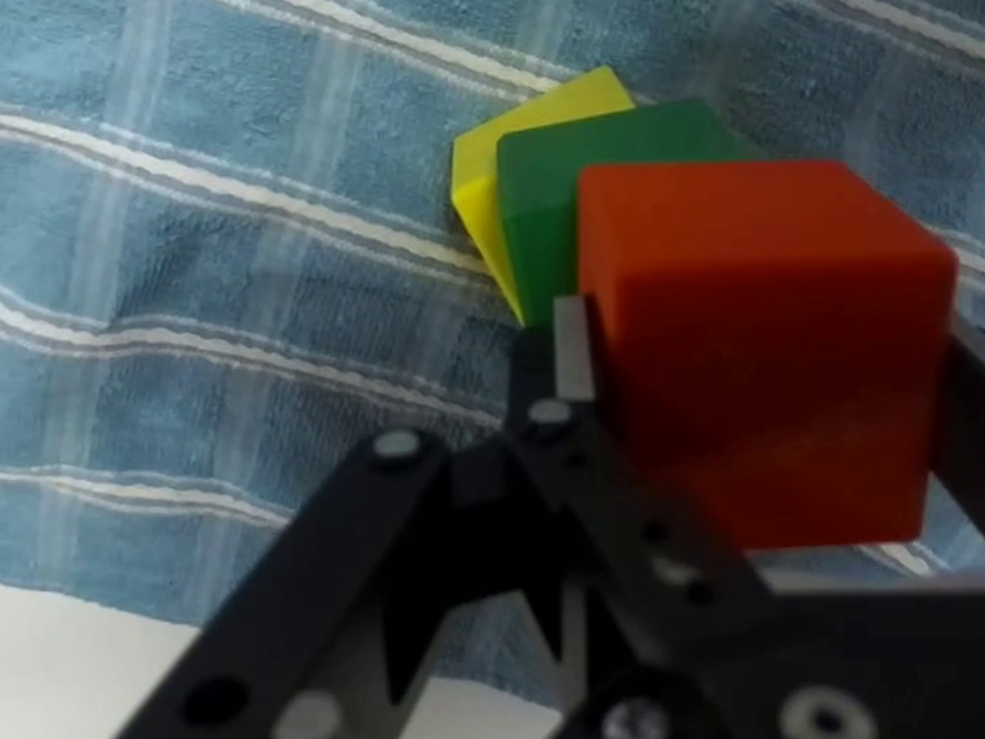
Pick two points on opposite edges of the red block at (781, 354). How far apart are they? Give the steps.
Actual size ~ 5.0 cm
Edge pixels: (603, 354), (944, 354)
Size in pixels = 944 - 603 = 341 px
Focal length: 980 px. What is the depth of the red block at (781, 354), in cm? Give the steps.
Distance from the camera = focal length * actual size / size in pixels = 980 * 5.0 / 341 = 14.4 cm
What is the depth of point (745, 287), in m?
0.137
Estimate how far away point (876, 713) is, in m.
0.071
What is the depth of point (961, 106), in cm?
28.0
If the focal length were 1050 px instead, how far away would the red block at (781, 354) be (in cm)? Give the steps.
Distance from the camera = focal length * actual size / size in pixels = 1050 * 5.0 / 341 = 15.4 cm
